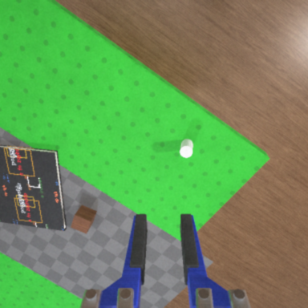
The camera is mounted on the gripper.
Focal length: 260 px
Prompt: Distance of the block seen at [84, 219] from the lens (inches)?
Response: 17.7 inches

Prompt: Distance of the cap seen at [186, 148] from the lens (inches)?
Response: 14.5 inches

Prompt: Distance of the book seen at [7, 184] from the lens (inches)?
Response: 18.6 inches

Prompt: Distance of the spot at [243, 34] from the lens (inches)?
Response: 43.3 inches

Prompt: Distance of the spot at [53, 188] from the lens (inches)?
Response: 18.1 inches

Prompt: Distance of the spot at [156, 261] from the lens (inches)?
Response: 19.7 inches

